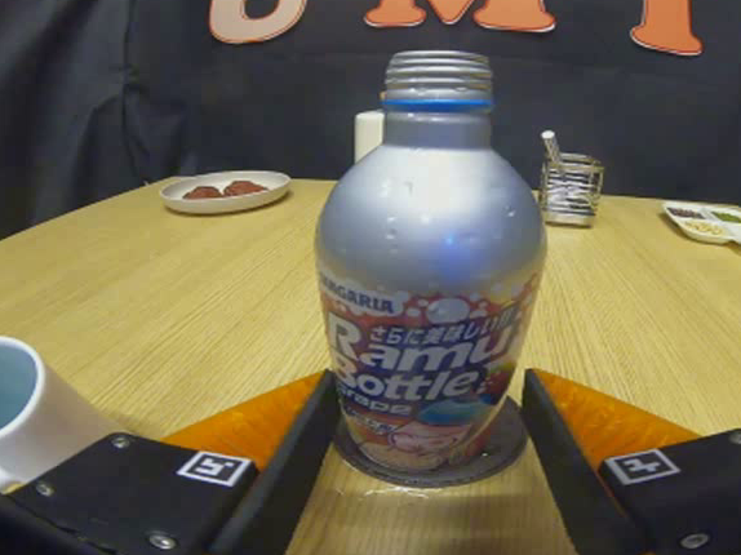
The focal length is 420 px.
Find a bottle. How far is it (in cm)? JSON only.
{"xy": [430, 296], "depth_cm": 9.6}
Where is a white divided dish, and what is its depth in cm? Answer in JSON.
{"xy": [720, 225], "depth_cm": 44.8}
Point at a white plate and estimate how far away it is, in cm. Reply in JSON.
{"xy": [226, 192], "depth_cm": 57.2}
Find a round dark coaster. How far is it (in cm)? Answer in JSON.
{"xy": [501, 458], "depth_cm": 14.8}
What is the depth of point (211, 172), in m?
0.840
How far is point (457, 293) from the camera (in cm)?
9.6
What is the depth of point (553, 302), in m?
0.316
